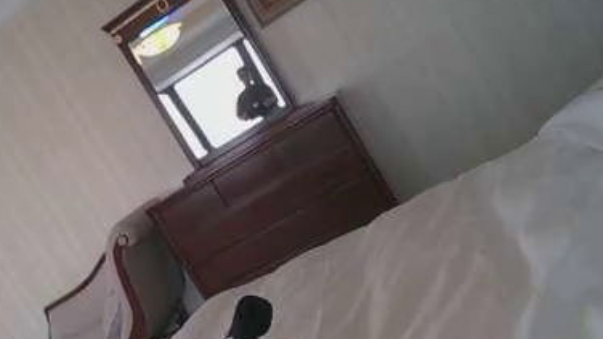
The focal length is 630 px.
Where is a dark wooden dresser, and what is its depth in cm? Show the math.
Pixel: (300, 183)
Opposite edges: (178, 258), (361, 148)
Span in the image = √((361 − 178)² + (258 − 148)²) = 214 px
True span ≈ 112.3 cm
Distance from the camera = focal length × true span / span in the image = 630 × 112.3 / 214 = 330.6 cm
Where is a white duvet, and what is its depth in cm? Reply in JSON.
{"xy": [549, 291], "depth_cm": 82.5}
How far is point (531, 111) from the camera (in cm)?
334.4
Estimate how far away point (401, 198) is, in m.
3.564
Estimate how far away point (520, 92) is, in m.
3.334
